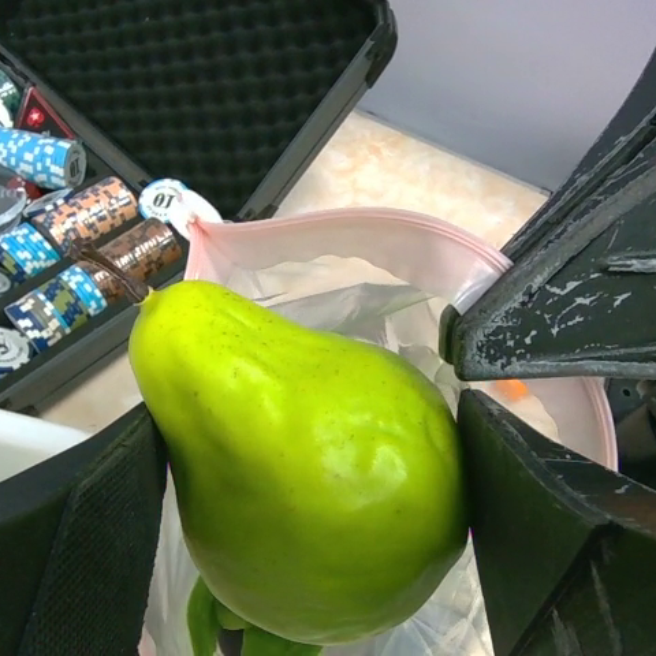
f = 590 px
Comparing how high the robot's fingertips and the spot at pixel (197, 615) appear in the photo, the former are higher.
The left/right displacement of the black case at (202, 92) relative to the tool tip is 9.6 cm left.
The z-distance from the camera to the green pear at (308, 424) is 11.5 cm.
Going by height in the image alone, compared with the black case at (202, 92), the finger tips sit lower.
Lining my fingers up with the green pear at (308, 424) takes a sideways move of 0.2 cm left.
